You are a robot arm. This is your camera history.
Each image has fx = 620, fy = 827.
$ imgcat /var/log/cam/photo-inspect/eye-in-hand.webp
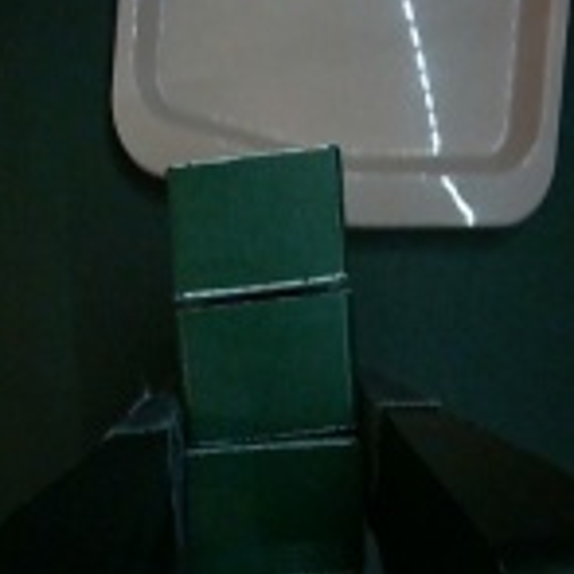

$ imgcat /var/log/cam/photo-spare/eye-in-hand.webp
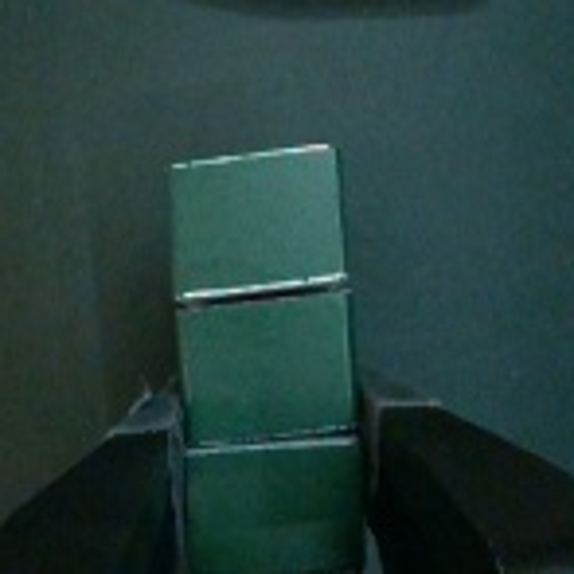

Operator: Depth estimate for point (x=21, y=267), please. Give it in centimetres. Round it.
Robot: 17 cm
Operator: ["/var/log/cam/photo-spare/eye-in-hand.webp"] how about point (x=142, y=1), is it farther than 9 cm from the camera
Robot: yes
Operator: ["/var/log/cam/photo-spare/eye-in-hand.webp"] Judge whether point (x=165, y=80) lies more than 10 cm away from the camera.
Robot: yes
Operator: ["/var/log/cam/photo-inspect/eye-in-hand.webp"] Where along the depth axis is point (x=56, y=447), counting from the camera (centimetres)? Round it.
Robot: 20 cm
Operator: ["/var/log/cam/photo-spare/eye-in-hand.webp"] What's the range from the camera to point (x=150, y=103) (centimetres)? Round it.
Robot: 18 cm
